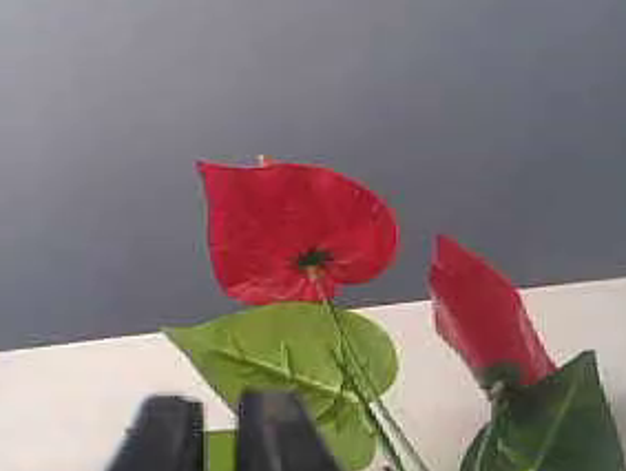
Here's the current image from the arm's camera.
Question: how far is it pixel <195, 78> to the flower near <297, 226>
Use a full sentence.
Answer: The direct distance between pixel <195, 78> and the flower near <297, 226> works out to 482 millimetres.

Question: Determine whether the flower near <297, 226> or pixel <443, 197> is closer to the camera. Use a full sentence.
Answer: Looking at the flower near <297, 226> and pixel <443, 197>, the camera sits closer to the flower near <297, 226>.

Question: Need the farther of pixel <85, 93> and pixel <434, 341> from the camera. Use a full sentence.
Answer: Of pixel <85, 93> and pixel <434, 341>, the camera is farther from pixel <85, 93>.

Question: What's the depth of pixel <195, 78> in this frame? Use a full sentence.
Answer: Pixel <195, 78> has a depth from the camera of 992 millimetres.

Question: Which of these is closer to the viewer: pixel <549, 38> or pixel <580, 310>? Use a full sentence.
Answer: Depth-wise, of pixel <549, 38> and pixel <580, 310>, the nearer is pixel <580, 310>.

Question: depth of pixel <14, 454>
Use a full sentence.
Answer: The z-distance from the camera to pixel <14, 454> is 652 millimetres.

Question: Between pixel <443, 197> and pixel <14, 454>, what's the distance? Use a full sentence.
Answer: Pixel <443, 197> and pixel <14, 454> sit about 498 millimetres from each other.

